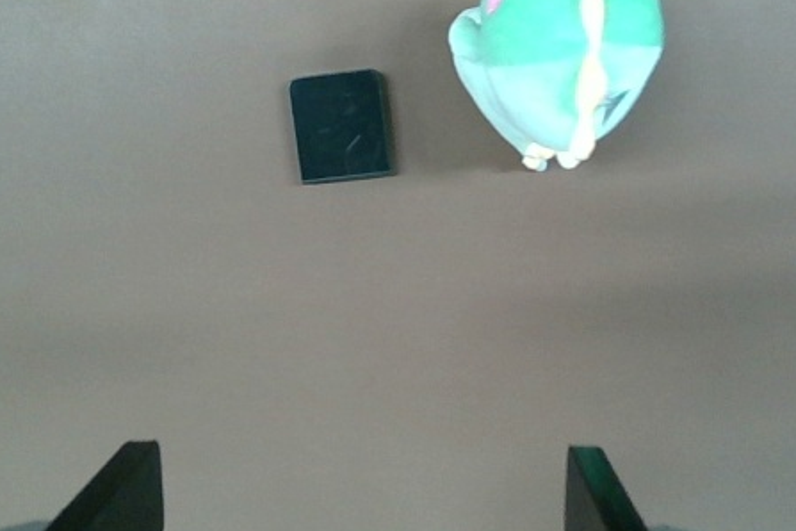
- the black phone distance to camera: 54.2cm
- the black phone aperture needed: 7.7cm
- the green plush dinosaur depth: 36.7cm
